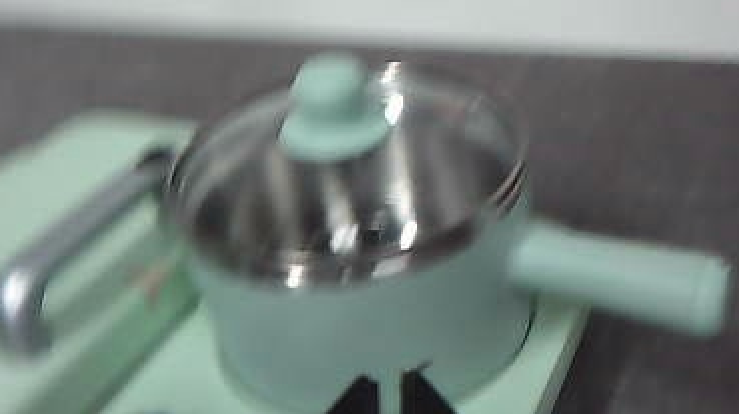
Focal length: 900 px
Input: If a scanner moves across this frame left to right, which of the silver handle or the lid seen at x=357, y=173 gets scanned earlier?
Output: the silver handle
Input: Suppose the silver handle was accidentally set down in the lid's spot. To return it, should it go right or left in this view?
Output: left
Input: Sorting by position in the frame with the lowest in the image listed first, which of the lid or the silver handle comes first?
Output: the silver handle
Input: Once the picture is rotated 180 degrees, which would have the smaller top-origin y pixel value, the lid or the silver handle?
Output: the silver handle
